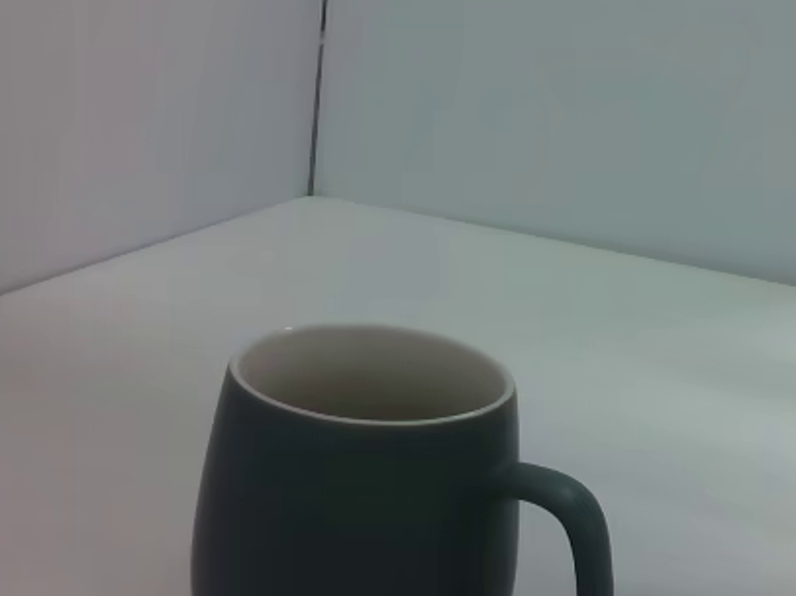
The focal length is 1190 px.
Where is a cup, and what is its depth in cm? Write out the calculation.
Position in the image: (365, 477)
Edges: (197, 520), (604, 520)
Size in the image = 604 - 197 = 407 px
Physical size ~ 11.0 cm
Depth = focal length * physical size / size in the image = 1190 * 11.0 / 407 = 32.2 cm
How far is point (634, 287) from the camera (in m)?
0.779
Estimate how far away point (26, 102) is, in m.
0.606
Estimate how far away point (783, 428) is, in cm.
56.1
